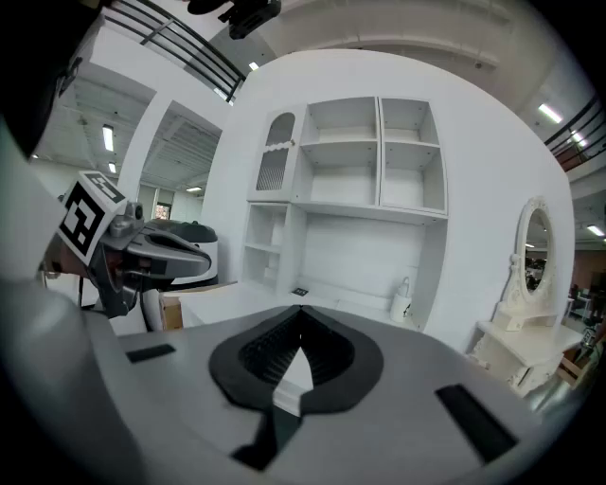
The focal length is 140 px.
What is the Euclidean distance between pixel (189,161) and pixel (413,314) (cm)? No need to be exact. around 433 cm
Which one is farther, camera-wise: pixel (256,260) or pixel (413,314)? pixel (256,260)
Distance of pixel (245,206) from the lens (cm)? No need to be exact. around 115 cm
Which one is closer to the lens, pixel (201,177) or pixel (417,163), in this image? pixel (417,163)
